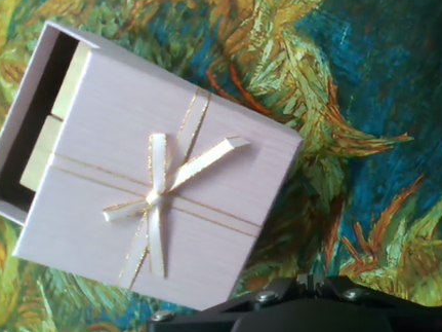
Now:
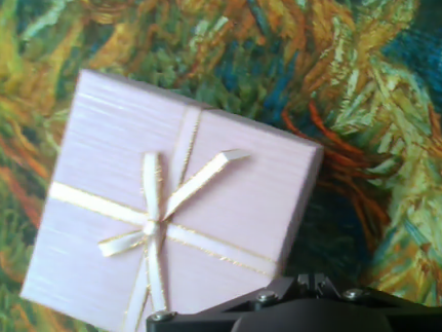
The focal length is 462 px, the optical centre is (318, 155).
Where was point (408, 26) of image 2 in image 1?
[318, 6]
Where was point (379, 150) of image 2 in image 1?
[284, 111]
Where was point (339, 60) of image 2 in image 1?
[257, 29]
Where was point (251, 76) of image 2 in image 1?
[181, 35]
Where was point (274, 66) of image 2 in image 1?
[201, 28]
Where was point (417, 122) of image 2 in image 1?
[318, 91]
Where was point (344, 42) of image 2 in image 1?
[262, 14]
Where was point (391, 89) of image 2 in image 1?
[298, 59]
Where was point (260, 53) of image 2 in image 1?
[190, 16]
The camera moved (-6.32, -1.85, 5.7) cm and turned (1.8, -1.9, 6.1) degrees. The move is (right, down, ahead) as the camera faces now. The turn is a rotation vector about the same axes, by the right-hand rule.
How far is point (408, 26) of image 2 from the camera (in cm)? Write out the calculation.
Same point in image 1: (318, 6)
Lens distortion: small
With the camera's turn undone = (318, 6) rotated by (-1.8, 1.9, -6.1) degrees = (318, 22)
Shift in x = 318 - 408 = -90 px
Pixels from centre = 318 - 318 = 0 px
Depth = (focal length · move right - pixels from centre · move ahead) / shift = (462 · (-6.32) - 0 · 5.7) / (-90) = (-2919.84 - 0) / (-90) = -2919.84 / (-90) = 32.4 cm
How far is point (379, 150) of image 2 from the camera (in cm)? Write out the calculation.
Same point in image 1: (284, 111)
Lens distortion: small
With the camera's turn undone = (284, 111) rotated by (-1.8, 1.9, -6.1) degrees = (296, 129)
Shift in x = 296 - 379 = -83 px
Pixels from centre = 296 - 318 = -22 px
Depth = (focal length · move right - pixels from centre · move ahead) / shift = (462 · (-6.32) - (-22) · 5.7) / (-83) = (-2919.84 - (-125.4)) / (-83) = -2794.44 / (-83) = 33.7 cm
